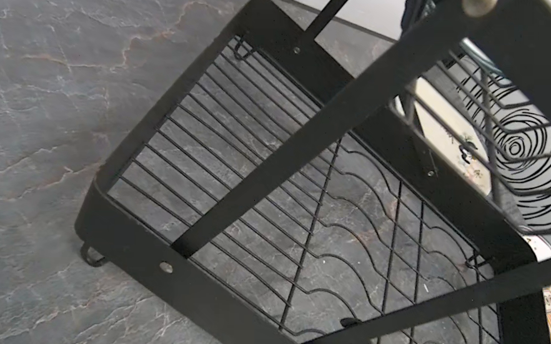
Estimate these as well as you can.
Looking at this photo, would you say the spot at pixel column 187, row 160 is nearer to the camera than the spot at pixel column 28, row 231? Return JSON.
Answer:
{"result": false}
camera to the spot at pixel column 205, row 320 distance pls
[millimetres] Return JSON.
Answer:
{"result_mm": 251}
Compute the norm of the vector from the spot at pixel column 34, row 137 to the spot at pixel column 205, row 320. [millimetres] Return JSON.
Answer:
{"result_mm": 164}
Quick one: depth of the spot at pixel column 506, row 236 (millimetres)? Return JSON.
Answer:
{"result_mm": 485}
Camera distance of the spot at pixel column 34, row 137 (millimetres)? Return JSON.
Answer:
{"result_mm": 278}
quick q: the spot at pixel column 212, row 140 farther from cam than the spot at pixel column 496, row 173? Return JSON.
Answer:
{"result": false}
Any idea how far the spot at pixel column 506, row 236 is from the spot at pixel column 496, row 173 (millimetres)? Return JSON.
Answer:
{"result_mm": 269}
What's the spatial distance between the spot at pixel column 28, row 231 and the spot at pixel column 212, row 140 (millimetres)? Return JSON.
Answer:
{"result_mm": 168}
